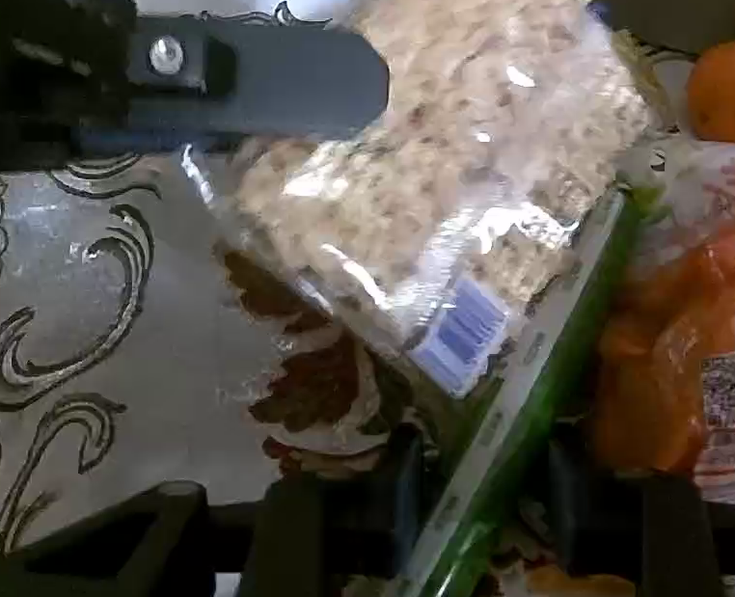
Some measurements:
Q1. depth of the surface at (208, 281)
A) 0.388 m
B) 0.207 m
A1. B) 0.207 m

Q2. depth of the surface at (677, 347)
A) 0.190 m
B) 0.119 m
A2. B) 0.119 m

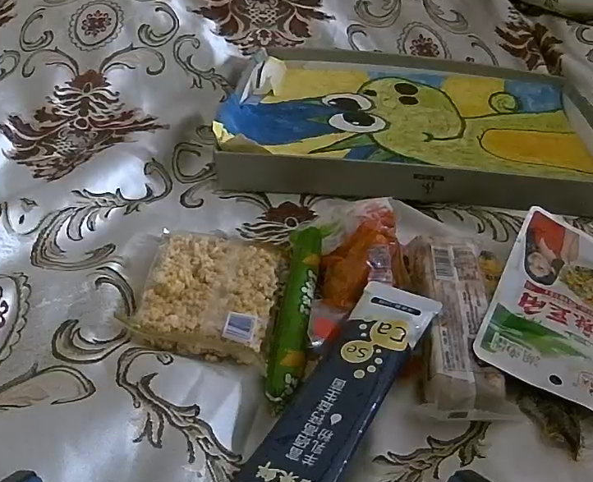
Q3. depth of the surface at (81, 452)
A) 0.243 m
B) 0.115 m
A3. A) 0.243 m

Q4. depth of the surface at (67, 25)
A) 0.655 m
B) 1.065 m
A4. A) 0.655 m

